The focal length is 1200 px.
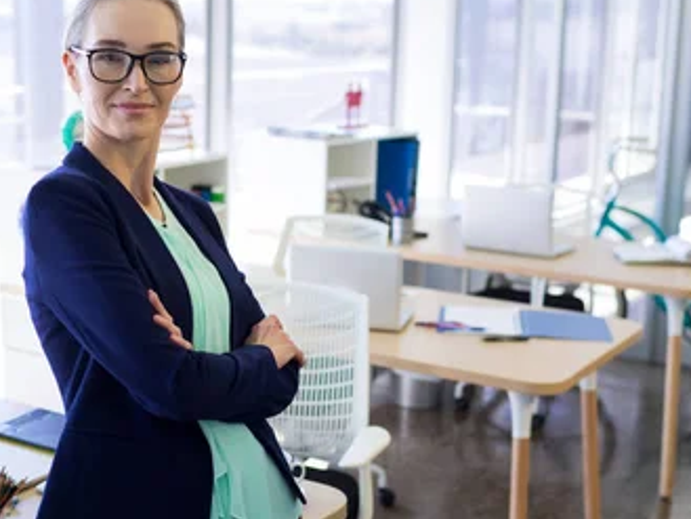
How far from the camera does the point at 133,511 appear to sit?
1627mm

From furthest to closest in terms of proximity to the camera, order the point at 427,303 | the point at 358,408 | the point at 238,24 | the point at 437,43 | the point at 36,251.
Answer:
1. the point at 437,43
2. the point at 238,24
3. the point at 427,303
4. the point at 358,408
5. the point at 36,251

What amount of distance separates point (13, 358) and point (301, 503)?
2597 mm

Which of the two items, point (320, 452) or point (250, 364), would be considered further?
point (320, 452)

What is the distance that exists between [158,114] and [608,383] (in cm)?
440

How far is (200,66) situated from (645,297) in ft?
8.55

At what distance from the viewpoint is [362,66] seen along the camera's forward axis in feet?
21.3

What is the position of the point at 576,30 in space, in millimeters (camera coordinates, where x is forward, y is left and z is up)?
(6278, -1198, 1189)

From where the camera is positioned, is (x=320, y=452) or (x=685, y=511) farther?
(x=685, y=511)

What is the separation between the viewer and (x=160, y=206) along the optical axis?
1881mm

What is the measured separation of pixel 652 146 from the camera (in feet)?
20.2

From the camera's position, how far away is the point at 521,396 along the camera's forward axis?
3.22 metres

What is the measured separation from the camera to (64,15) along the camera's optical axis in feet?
15.2

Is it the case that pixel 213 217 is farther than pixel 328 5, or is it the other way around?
pixel 328 5

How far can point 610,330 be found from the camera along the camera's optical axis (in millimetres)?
3667

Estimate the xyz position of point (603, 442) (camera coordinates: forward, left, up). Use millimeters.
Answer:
(4978, -1065, -755)

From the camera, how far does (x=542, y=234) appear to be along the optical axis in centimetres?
474

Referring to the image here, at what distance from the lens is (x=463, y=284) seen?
5.89m

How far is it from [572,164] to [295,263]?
3.23 meters

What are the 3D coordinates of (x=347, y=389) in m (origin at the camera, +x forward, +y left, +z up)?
(3.10, -0.01, -0.34)

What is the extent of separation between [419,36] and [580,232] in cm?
144

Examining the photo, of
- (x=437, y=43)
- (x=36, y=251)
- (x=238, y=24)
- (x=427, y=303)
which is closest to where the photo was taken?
(x=36, y=251)

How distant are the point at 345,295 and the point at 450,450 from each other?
1849 millimetres
